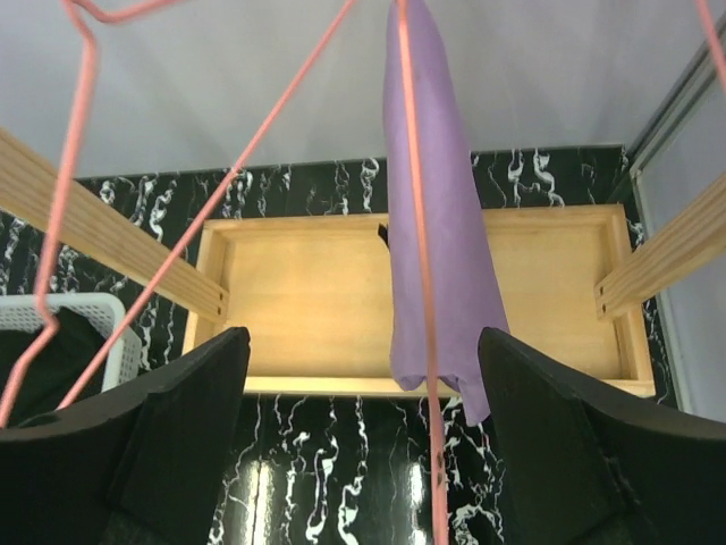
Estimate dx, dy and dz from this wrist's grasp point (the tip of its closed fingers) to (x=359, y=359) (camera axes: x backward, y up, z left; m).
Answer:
(-0.440, -0.089, 0.009)

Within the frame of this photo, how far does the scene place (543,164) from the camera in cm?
65.5

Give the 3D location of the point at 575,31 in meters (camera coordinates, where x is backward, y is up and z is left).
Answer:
(-0.472, 0.264, -0.224)

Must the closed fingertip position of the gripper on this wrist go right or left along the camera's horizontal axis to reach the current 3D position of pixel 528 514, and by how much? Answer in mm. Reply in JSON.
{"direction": "right", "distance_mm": 40}

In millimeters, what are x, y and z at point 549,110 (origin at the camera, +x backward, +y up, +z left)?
(-591, 223, -244)

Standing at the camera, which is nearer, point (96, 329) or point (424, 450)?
point (424, 450)

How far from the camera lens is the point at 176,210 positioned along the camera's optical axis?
71.8cm

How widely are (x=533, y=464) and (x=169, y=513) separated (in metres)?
0.078

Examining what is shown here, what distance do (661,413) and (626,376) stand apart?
0.520 meters

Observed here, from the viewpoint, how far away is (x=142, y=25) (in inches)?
18.50

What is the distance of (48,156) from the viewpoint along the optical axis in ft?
2.311

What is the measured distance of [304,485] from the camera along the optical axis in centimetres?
55.1

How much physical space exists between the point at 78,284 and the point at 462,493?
64.3 cm

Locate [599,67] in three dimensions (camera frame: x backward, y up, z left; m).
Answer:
(-0.518, 0.247, -0.274)

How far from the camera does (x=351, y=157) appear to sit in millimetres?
703

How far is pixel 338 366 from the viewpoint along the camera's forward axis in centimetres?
59.0

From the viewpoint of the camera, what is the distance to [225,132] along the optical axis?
64.5 centimetres

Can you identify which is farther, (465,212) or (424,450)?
(424,450)

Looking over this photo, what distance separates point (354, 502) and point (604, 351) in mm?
359

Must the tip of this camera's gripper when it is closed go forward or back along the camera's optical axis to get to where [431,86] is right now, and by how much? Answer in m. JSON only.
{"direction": "forward", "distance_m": 0.170}

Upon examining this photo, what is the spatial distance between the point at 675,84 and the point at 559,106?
13.0cm

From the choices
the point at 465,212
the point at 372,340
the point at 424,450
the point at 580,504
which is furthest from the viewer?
the point at 372,340

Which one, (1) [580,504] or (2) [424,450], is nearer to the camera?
(1) [580,504]

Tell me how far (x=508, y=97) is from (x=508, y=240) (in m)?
0.187

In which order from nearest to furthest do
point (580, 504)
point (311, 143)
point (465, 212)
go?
1. point (580, 504)
2. point (465, 212)
3. point (311, 143)

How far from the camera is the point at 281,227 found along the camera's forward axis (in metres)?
0.636

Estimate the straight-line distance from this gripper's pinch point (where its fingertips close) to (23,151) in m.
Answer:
0.315
